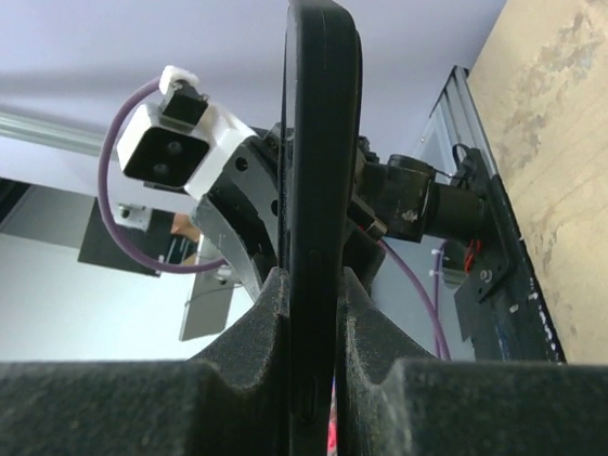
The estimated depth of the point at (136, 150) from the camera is 10.8 inches.
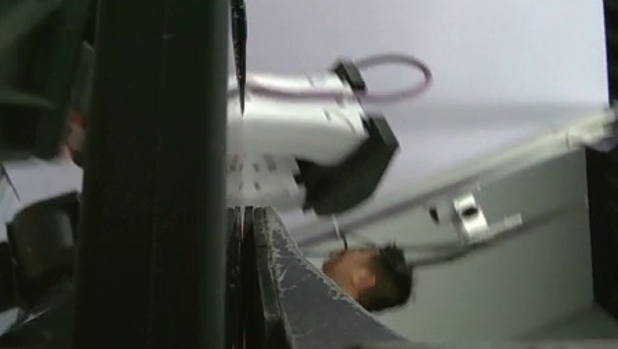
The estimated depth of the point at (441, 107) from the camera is 36.2 inches.
